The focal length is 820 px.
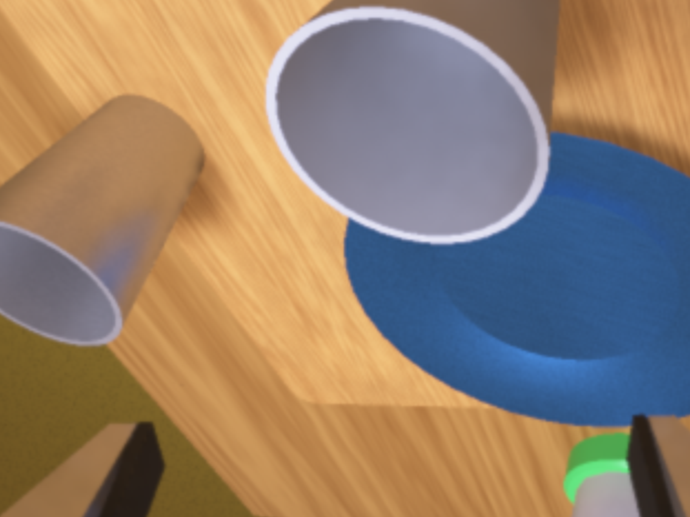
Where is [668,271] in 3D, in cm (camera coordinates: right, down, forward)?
(15.1, 0.6, 36.4)

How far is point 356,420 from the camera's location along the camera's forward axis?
57.9 cm

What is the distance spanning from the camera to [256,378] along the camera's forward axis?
582 millimetres

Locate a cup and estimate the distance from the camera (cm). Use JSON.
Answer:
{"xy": [418, 89], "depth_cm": 29.8}

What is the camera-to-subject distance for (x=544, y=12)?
0.796ft

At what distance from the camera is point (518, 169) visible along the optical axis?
0.25 meters

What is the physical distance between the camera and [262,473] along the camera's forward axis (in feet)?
2.29

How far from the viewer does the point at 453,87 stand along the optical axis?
11.83 inches

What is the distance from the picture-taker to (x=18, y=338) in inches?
89.62

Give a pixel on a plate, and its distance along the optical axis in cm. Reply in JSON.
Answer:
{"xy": [584, 296], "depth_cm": 39.7}

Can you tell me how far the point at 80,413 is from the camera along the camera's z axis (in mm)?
2515

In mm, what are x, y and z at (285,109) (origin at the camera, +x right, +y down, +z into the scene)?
(-18, -45, 251)
